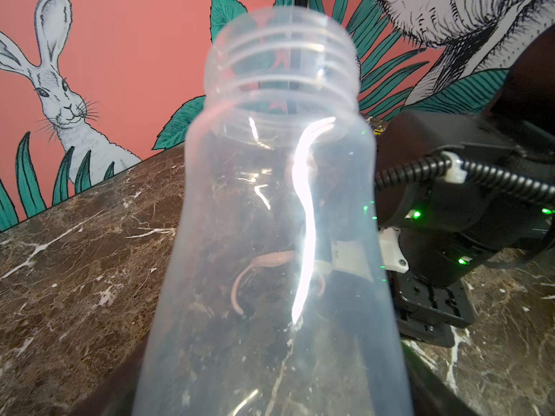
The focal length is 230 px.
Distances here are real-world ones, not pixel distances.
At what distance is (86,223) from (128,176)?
12.4 centimetres

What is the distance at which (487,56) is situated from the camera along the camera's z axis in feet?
1.726

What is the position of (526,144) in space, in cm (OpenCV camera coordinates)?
(13.5, -3.2, 13.4)

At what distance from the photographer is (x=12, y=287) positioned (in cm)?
31.4

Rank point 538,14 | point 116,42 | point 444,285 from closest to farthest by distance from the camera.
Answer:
point 444,285, point 116,42, point 538,14

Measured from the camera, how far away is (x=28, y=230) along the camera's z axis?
0.378 meters

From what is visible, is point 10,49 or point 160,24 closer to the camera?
point 10,49

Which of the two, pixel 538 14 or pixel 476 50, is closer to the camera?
pixel 538 14

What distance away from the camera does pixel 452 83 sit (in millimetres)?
587

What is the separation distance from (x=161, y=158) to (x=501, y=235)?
56.1cm

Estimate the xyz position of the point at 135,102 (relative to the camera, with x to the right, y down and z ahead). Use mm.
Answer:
(-311, -215, 485)

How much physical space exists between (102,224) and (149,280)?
0.155m

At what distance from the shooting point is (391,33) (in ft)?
1.990

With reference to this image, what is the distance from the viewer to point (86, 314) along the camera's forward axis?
0.295 metres

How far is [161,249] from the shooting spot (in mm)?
364

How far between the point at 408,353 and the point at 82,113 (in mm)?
580

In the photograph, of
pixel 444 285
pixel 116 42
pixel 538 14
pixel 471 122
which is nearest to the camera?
pixel 471 122

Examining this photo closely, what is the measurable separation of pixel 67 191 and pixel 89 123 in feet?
0.458

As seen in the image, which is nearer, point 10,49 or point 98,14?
point 10,49

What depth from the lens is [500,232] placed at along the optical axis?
0.486 feet

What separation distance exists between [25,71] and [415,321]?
61.9cm

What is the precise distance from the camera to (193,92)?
578mm

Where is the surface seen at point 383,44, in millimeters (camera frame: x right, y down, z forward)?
(281, -410, 629)
